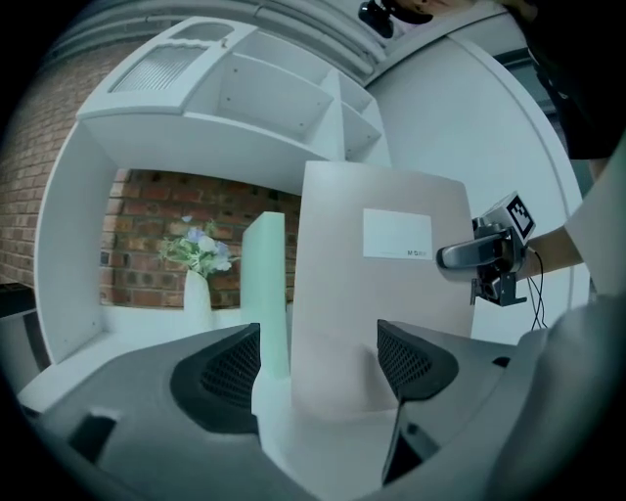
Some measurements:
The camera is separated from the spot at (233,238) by 49 centimetres.
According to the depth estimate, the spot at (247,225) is 52 centimetres from the camera.
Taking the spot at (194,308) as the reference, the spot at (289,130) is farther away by 25 centimetres.
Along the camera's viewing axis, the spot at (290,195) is 62 centimetres out.
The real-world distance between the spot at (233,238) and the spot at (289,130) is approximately 52 centimetres.
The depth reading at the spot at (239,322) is 41 centimetres.
